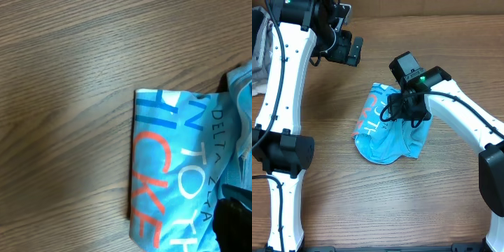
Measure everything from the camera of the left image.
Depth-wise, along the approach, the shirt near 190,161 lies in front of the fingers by 0.151 m.
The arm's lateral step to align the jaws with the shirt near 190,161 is 0.098 m right.
